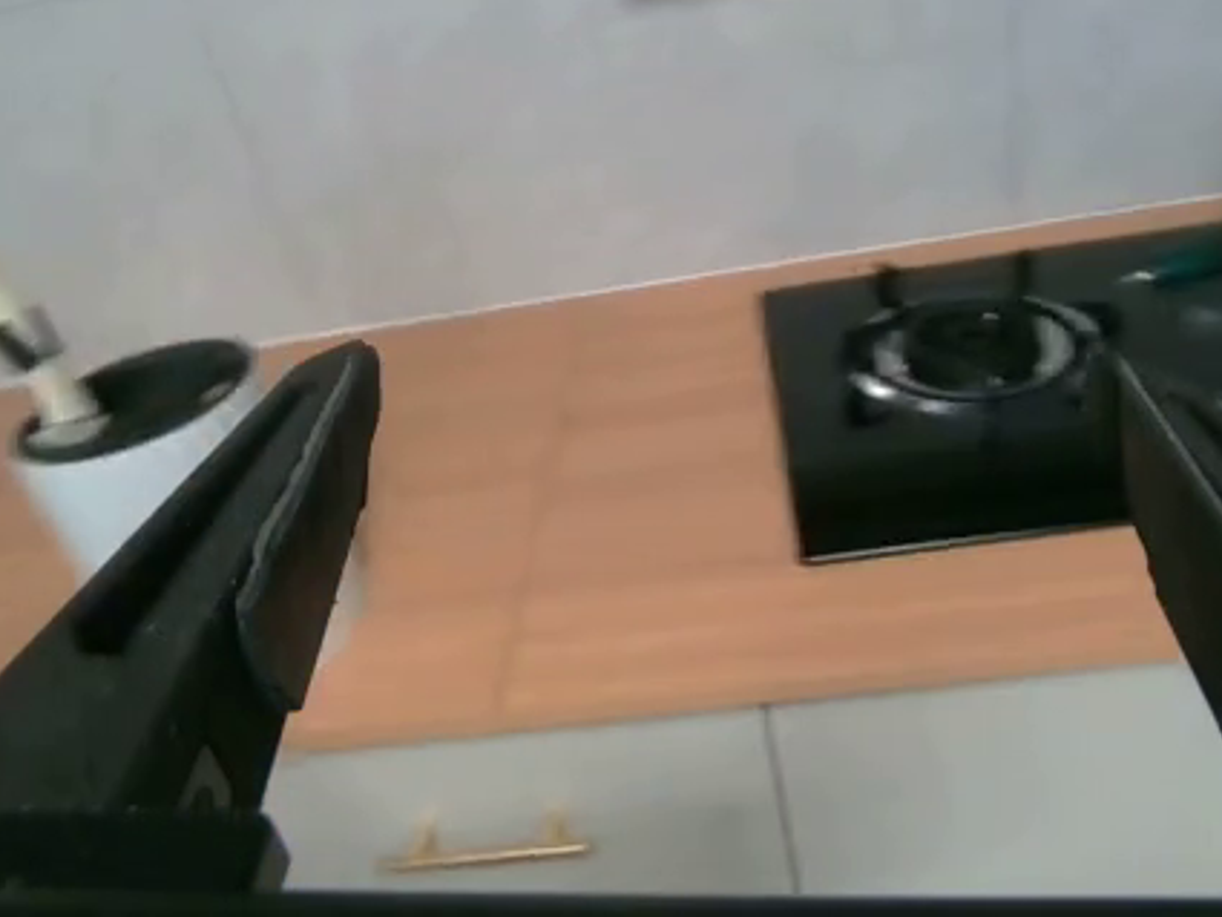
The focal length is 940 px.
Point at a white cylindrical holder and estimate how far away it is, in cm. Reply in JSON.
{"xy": [176, 395], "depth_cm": 55.3}
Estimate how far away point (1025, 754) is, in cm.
65.2
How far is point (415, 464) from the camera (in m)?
0.812
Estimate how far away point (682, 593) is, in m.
0.626
